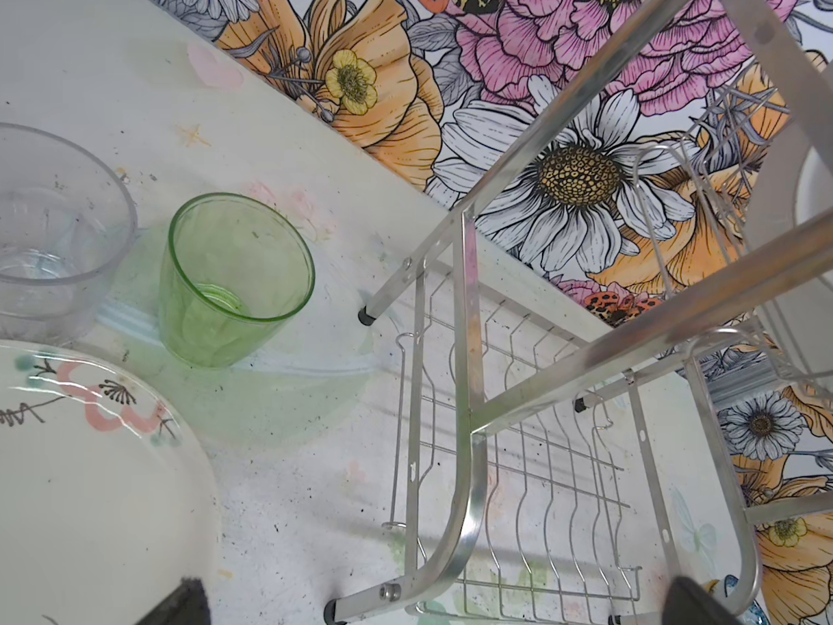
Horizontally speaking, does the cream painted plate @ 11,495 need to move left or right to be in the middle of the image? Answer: right
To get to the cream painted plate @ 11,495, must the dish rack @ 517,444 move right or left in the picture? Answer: left
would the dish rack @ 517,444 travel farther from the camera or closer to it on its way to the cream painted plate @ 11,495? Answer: closer
